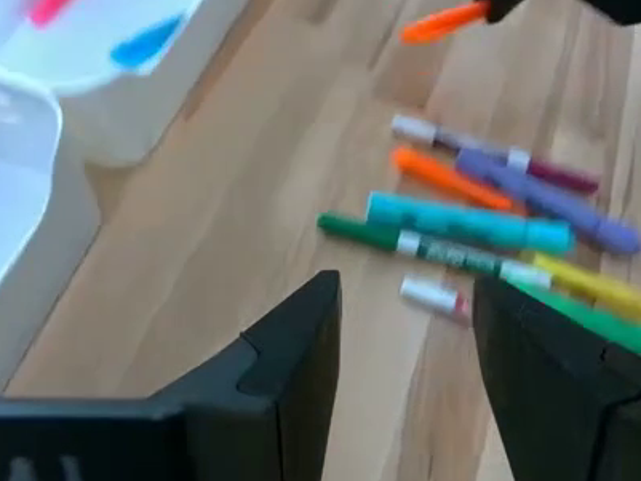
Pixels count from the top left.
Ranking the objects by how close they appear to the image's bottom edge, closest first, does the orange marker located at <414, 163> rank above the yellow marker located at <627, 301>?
No.
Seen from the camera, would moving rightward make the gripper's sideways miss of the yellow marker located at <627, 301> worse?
No.
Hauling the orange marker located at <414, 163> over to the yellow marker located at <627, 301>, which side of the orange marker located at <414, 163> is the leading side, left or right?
Right.
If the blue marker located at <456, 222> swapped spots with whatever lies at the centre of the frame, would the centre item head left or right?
Right.
